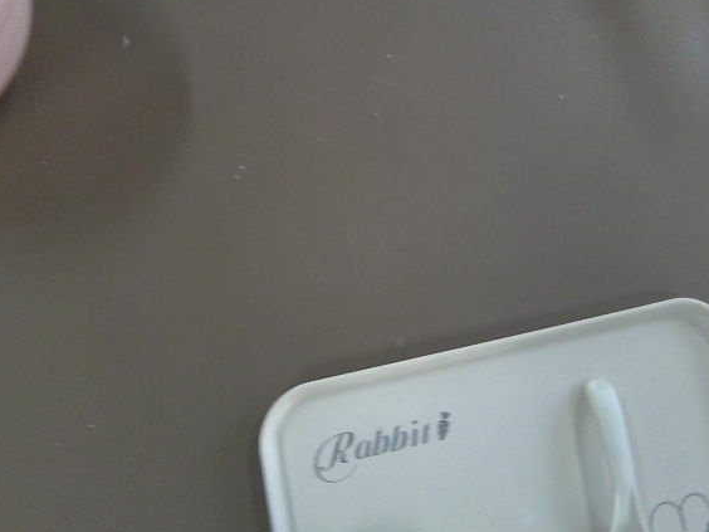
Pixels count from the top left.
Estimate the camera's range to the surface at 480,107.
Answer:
15.8 in.
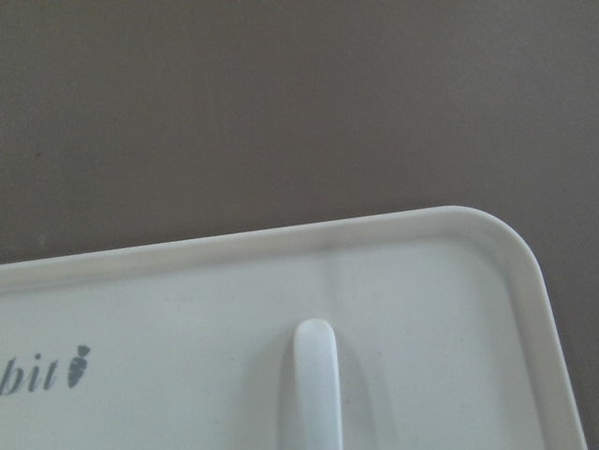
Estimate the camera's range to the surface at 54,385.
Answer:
7.1 in.
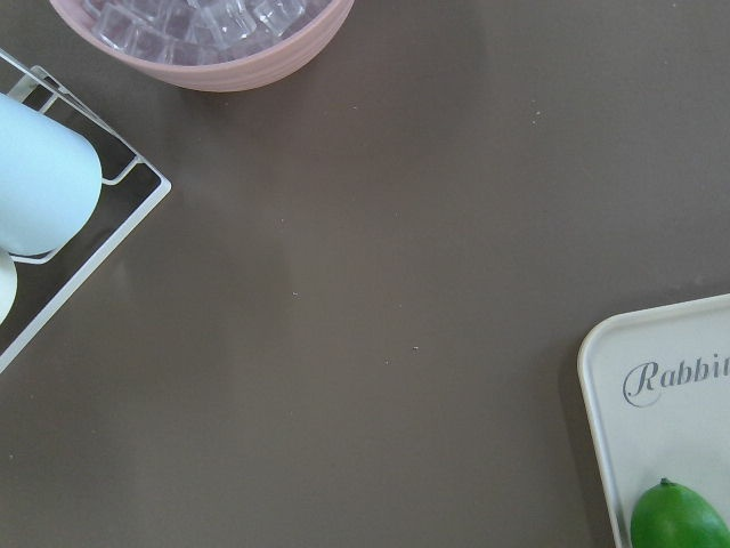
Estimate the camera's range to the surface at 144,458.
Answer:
14.1 in.
